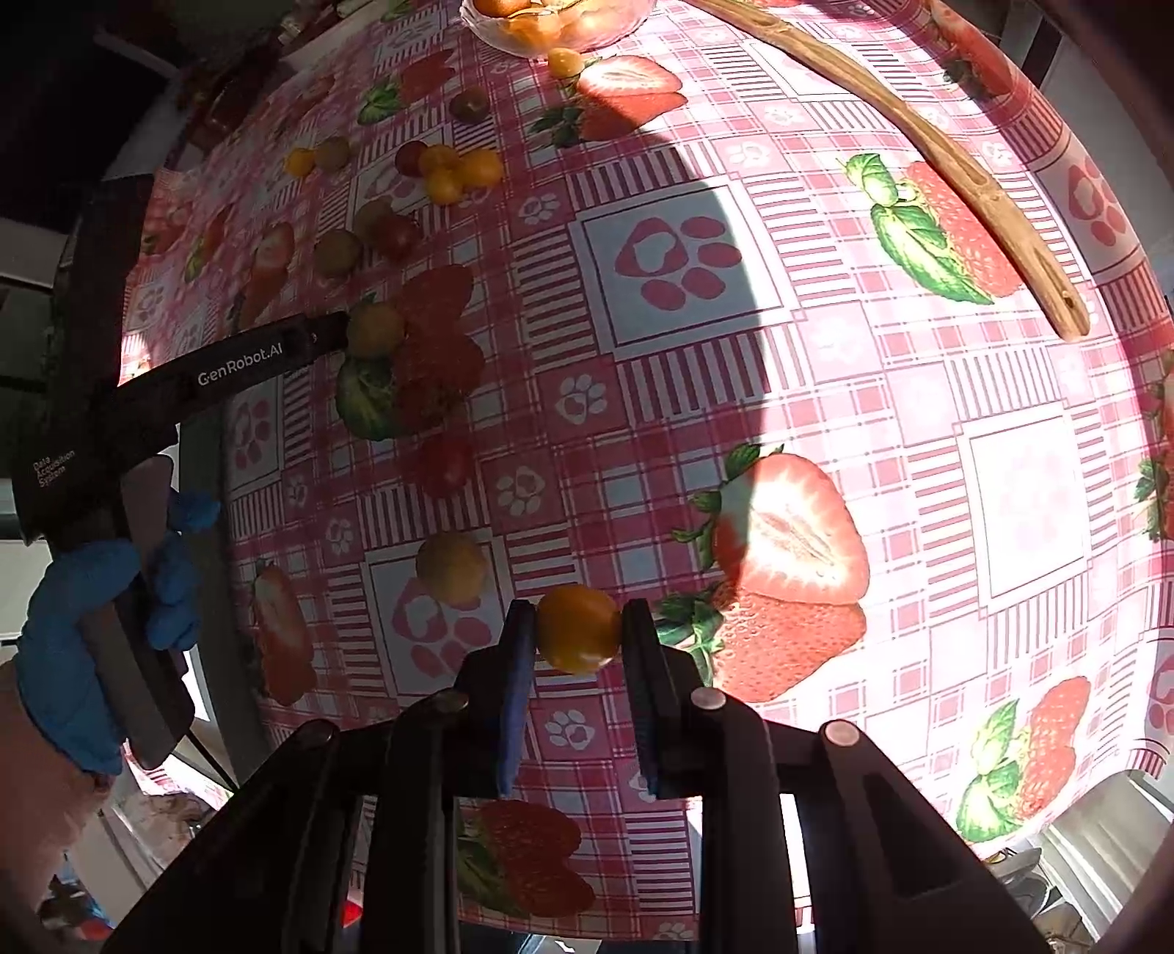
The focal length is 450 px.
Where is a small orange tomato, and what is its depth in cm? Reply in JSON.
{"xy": [478, 170], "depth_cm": 16.3}
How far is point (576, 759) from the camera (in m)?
0.156
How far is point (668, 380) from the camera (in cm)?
15.2
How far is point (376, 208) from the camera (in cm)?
17.5
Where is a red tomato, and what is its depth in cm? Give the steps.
Pixel: (442, 468)
Opposite edges: (443, 434), (443, 497)
Apparent span = 497 - 434 = 63 px
Real span ≈ 2.3 cm
Depth = focal length * real span / apparent span = 450 * 2.3 / 63 = 16.4 cm
